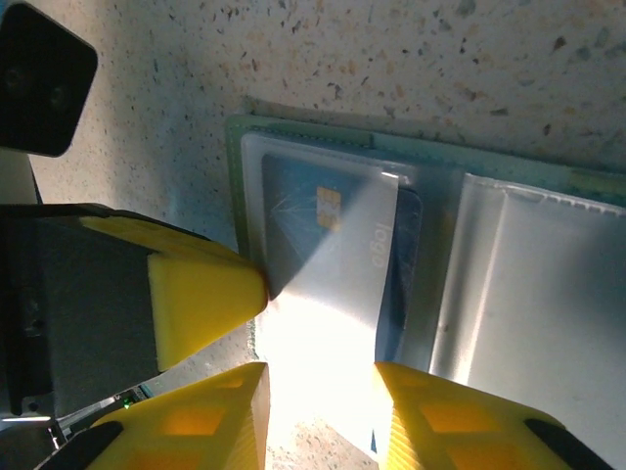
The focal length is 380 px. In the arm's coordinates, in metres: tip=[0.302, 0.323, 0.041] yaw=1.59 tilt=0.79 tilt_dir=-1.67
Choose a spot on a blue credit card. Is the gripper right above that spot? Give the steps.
Blue credit card: at (293, 196)
Going straight down, the gripper lands at: (373, 342)
Error right in the image ≈ -0.029 m
Error up in the image ≈ 0.038 m
Image right, in the arm's axes = (cos(yaw), sin(yaw)) = (cos(1.59), sin(1.59)) = (-0.019, 1.000)
Image up, in the arm's axes = (-sin(yaw), cos(yaw)) = (-1.000, -0.019)
Move = error right · image right + error up · image up = -0.029 · (-0.019, 1.000) + 0.038 · (-1.000, -0.019) = (-0.037, -0.030) m
Target = tip + move = (0.302, 0.323) + (-0.037, -0.030) = (0.265, 0.293) m
Length of the move = √((-0.037)² + (-0.030)²) = 0.048 m
Lined up (within 0.02 m)? 0.048 ≥ 0.02, so no
